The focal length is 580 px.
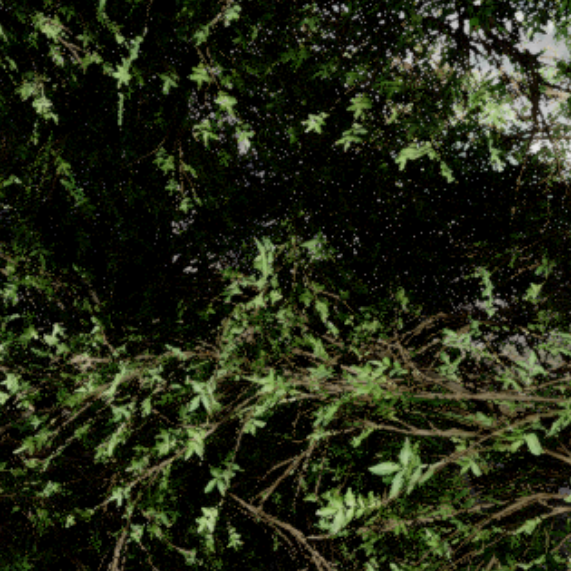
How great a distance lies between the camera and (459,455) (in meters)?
1.69

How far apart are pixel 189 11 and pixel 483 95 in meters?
1.04

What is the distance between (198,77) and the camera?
2.74 meters

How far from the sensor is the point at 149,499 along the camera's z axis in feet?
8.92

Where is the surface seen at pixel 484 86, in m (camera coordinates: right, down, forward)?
(0.68, -0.67, 2.10)

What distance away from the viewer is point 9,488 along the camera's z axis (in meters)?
2.89

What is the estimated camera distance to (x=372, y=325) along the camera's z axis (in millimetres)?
3724

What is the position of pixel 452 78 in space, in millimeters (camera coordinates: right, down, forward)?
(588, -720, 2177)

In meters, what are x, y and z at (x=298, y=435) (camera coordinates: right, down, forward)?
(0.08, 1.05, 3.90)

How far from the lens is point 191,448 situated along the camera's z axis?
243 centimetres

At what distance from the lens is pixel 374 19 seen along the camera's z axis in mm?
2601

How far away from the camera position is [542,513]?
1959mm

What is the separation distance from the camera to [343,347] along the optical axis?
3.04 meters
